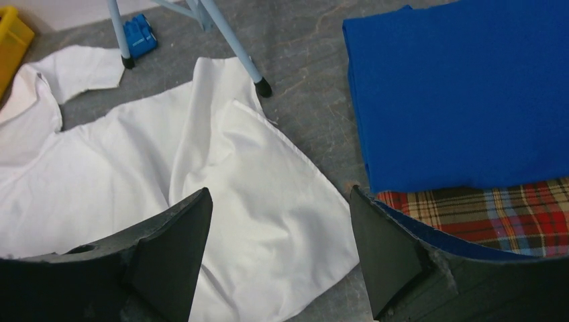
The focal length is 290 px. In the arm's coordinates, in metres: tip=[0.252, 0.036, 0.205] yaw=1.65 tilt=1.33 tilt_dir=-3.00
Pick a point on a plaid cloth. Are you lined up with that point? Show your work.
Plaid cloth: pixel (512, 219)
Where the gripper would land if it went straight down: (321, 250)
Gap right in the image ~ 0.175 m
Gap up in the image ~ 0.014 m
Image right, in the arm's axes = (cos(yaw), sin(yaw)) = (cos(1.65), sin(1.65)) = (-0.079, 0.997)
Image up, in the arm's axes = (-sin(yaw), cos(yaw)) = (-0.997, -0.079)
Move = gap right * image right + gap up * image up = 0.175 * (-0.079, 0.997) + 0.014 * (-0.997, -0.079) = (-0.028, 0.173) m
New position = tip + move = (0.252, 0.036) + (-0.028, 0.173) = (0.224, 0.209) m
Distance to move = sqrt((-0.028)**2 + 0.173**2) = 0.175 m
Lined up (within 0.02 m)? 0.175 >= 0.02, so no
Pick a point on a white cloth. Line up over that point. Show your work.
White cloth: pixel (91, 177)
Where the gripper would land if it went straight down: (321, 250)
Gap right in the image ~ -0.348 m
Gap up in the image ~ 0.118 m
Image right, in the arm's axes = (cos(yaw), sin(yaw)) = (cos(1.65), sin(1.65)) = (-0.079, 0.997)
Image up, in the arm's axes = (-sin(yaw), cos(yaw)) = (-0.997, -0.079)
Move = gap right * image right + gap up * image up = -0.348 * (-0.079, 0.997) + 0.118 * (-0.997, -0.079) = (-0.090, -0.356) m
New position = tip + move = (0.252, 0.036) + (-0.090, -0.356) = (0.162, -0.320) m
Distance to move = sqrt((-0.090)**2 + (-0.356)**2) = 0.367 m
Lined up before the move (within 0.02 m)? 0.367 >= 0.02, so no
